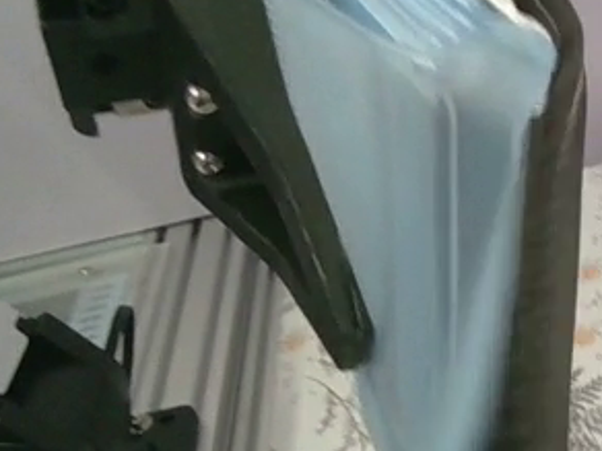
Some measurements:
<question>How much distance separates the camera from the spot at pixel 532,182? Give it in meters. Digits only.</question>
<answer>0.089</answer>
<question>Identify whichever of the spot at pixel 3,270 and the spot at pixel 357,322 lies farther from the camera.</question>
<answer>spot at pixel 3,270</answer>
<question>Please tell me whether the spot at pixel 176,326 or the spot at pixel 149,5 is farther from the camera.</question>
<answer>spot at pixel 176,326</answer>
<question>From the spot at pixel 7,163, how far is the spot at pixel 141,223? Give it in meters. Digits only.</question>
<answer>0.106</answer>
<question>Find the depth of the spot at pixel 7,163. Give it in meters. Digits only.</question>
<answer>0.743</answer>
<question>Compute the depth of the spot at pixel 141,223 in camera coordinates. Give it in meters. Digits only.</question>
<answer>0.772</answer>
